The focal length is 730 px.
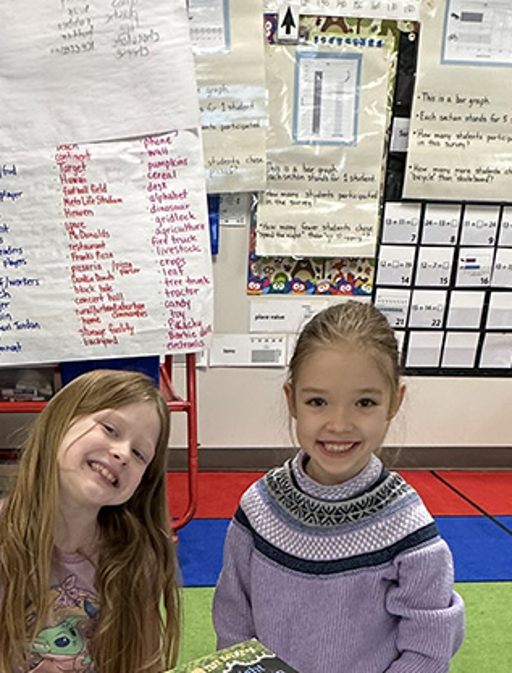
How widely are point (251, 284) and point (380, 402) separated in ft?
5.46

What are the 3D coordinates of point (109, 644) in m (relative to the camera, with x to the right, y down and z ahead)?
(-0.22, 0.46, 1.02)

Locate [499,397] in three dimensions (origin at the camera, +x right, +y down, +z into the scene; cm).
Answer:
(94, 25, 289)

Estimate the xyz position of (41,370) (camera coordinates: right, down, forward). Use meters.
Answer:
(-0.63, 0.10, 2.09)

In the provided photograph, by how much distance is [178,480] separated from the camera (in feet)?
8.80

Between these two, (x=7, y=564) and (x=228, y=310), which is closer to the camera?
(x=7, y=564)

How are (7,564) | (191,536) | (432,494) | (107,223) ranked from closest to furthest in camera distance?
(7,564) < (107,223) < (191,536) < (432,494)

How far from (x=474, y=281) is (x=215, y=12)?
4.19 ft

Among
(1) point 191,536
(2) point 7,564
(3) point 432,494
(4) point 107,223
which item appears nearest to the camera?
(2) point 7,564

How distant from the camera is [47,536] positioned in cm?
96

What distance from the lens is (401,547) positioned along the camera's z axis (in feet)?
3.31

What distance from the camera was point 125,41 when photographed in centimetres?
178

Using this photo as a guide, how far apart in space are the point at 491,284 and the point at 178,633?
2.10m

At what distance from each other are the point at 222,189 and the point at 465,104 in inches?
33.9

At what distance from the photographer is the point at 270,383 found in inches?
107

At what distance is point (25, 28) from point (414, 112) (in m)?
1.37

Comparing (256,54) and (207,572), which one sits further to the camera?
(256,54)

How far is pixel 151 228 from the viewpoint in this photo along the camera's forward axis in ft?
6.00

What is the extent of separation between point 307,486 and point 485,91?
199cm

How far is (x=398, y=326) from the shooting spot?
2.79 metres

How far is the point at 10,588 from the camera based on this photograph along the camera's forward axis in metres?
0.94

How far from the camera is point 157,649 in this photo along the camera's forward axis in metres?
1.06

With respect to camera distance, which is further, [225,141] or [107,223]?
[225,141]
